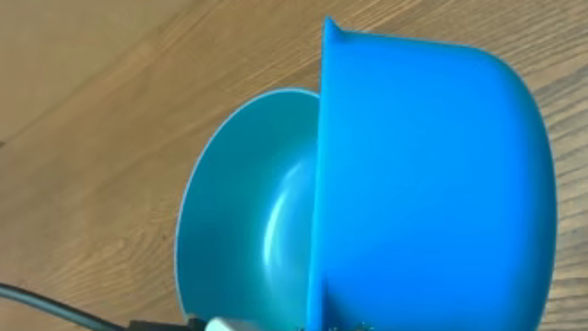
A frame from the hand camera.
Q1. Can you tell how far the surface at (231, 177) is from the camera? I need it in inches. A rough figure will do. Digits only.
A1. 16

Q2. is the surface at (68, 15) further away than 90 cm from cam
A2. no

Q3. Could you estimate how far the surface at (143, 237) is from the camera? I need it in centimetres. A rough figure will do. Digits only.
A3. 61

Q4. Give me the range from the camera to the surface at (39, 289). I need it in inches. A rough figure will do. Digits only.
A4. 30

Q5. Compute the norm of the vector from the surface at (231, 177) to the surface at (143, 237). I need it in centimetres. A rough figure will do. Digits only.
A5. 25

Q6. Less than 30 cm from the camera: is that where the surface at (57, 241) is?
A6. no

